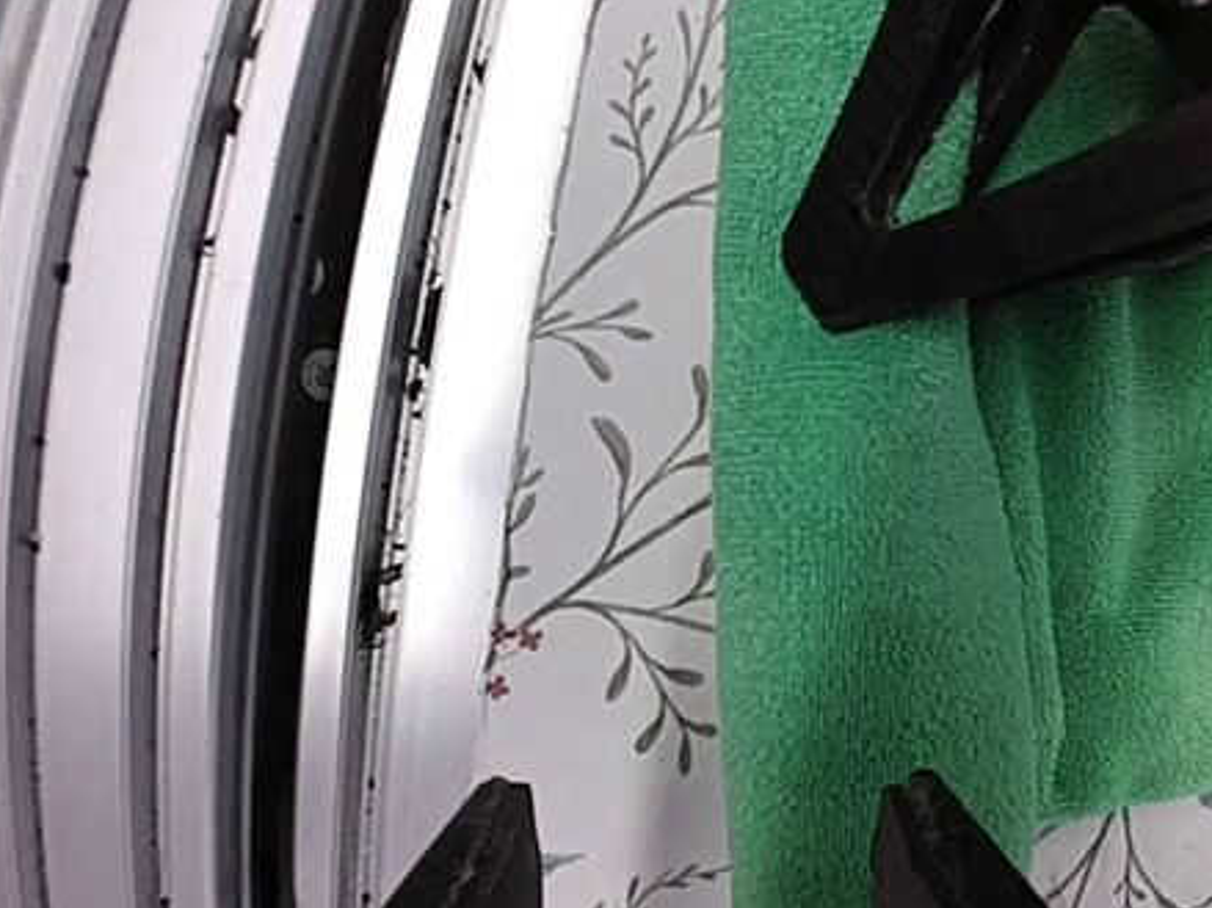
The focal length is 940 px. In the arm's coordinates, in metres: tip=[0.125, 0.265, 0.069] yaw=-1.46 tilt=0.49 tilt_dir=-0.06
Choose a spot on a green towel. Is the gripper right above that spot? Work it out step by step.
Green towel: pixel (1171, 534)
Going straight down, the gripper lands at: (672, 661)
Offset right in the picture ≈ 0.084 m
Offset up in the picture ≈ 0.020 m
Picture right, in the arm's axes = (cos(yaw), sin(yaw)) = (cos(-1.46), sin(-1.46)) = (0.111, -0.994)
Picture up, in the arm's axes = (-sin(yaw), cos(yaw)) = (0.994, 0.111)
Move = offset right × picture right + offset up × picture up = 0.084 × (0.111, -0.994) + 0.020 × (0.994, 0.111) = (0.029, -0.081) m
Goal = tip + move = (0.125, 0.265) + (0.029, -0.081) = (0.154, 0.184) m
Length of the move = √(0.029² + (-0.081)²) = 0.086 m
Lined up (within 0.02 m)? 0.086 ≥ 0.02, so no
